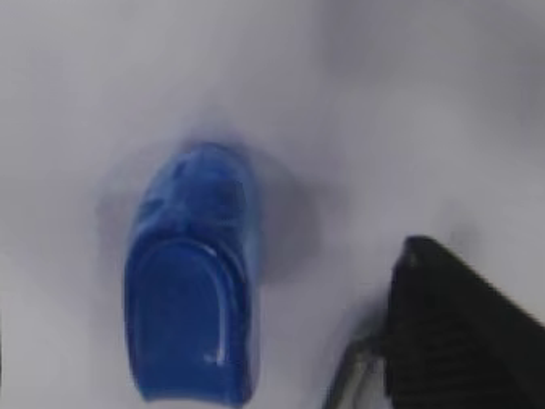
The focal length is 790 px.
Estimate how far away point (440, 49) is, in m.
0.13
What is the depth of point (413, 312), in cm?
10.7
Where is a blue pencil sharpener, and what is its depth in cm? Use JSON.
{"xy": [194, 295], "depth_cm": 11.4}
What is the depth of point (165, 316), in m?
0.12
